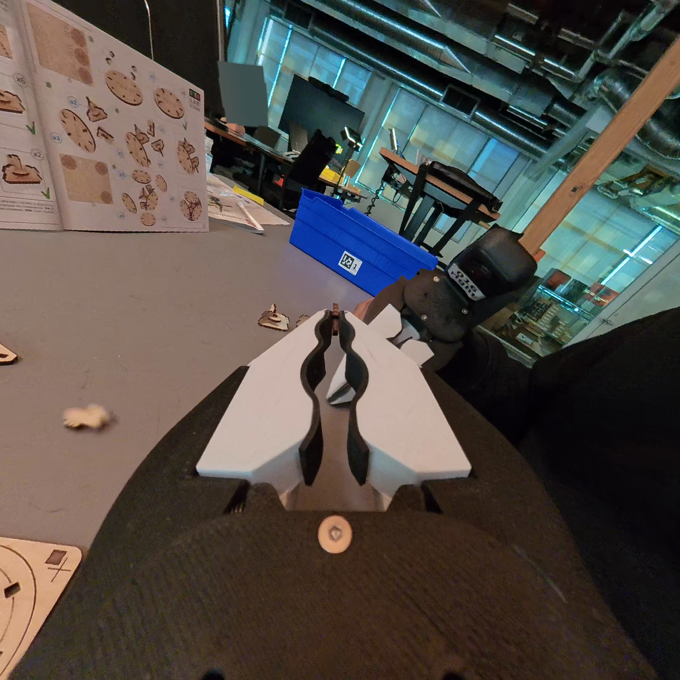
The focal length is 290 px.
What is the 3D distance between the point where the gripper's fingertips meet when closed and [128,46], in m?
0.360

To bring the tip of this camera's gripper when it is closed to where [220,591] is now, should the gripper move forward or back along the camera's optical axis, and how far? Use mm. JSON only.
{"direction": "back", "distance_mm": 109}

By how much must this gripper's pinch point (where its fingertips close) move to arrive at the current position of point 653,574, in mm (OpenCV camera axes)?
(192, 158, 22)

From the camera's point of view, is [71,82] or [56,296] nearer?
[56,296]

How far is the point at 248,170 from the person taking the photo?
2880 millimetres

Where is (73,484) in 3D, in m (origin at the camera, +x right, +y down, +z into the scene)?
(-0.118, 0.064, 0.126)

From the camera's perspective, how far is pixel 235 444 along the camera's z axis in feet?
0.229

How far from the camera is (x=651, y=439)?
213 mm

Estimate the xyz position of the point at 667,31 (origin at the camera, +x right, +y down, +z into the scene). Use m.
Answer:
(2.733, -2.576, 2.381)

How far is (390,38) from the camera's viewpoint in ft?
14.006

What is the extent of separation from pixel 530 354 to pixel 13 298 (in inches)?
194.26

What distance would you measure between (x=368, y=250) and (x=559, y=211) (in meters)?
2.722

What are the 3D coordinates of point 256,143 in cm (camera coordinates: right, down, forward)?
(-70.7, -167.2, 242.9)

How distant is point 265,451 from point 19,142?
0.338 meters

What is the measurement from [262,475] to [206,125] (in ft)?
7.980

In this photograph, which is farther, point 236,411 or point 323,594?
point 236,411

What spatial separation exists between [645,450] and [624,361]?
89 mm

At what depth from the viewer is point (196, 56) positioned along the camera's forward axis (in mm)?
357

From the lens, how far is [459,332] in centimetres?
26.3

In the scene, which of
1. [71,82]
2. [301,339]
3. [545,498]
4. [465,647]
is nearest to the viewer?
[465,647]

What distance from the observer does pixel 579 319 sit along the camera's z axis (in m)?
4.349

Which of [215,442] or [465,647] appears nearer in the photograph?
[465,647]

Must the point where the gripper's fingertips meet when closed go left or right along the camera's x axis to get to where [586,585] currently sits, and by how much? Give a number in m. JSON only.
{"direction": "right", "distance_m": 0.041}

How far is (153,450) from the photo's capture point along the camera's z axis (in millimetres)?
68

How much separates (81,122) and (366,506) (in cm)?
40.0

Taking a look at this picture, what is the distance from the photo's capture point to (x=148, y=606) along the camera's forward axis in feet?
0.138

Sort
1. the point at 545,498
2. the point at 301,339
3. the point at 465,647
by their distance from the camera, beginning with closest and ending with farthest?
1. the point at 465,647
2. the point at 545,498
3. the point at 301,339
